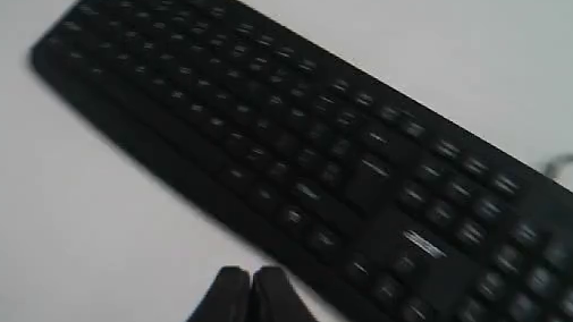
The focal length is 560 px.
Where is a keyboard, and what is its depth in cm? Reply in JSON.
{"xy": [462, 259], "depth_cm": 32.1}
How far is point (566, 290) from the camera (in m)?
0.304
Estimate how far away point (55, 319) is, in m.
0.364
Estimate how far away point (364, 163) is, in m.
0.354
